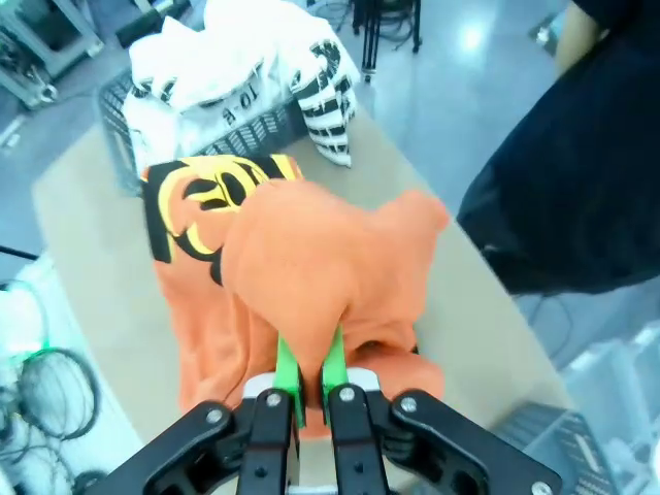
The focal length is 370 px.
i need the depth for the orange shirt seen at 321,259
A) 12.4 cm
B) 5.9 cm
A) 12.4 cm

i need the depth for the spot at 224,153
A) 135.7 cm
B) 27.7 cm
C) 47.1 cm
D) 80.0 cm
C) 47.1 cm

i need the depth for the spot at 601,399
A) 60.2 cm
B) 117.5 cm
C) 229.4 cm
B) 117.5 cm

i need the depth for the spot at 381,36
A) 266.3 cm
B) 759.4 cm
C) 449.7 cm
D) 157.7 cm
D) 157.7 cm

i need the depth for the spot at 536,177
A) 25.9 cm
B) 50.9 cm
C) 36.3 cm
B) 50.9 cm

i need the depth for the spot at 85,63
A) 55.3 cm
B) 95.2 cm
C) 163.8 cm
C) 163.8 cm

